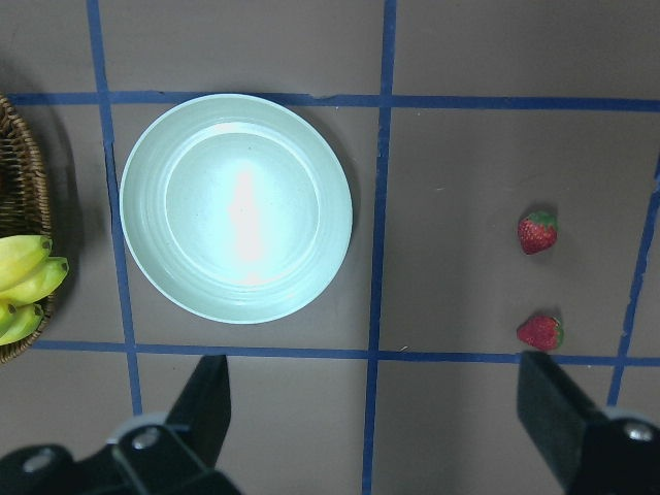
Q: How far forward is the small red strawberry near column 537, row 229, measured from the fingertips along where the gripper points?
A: 254 mm
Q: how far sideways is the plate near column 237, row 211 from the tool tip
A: 107 mm left
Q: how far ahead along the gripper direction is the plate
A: 273 mm
